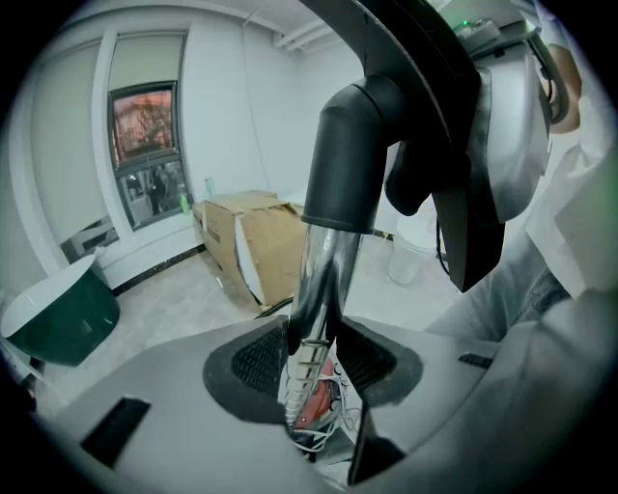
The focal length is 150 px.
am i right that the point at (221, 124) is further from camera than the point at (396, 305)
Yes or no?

yes

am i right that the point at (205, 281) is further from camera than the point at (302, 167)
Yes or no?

no

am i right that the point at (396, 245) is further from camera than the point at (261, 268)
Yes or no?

yes

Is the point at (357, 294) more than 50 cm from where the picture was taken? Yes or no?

yes

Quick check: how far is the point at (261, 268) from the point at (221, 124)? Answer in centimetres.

156.0

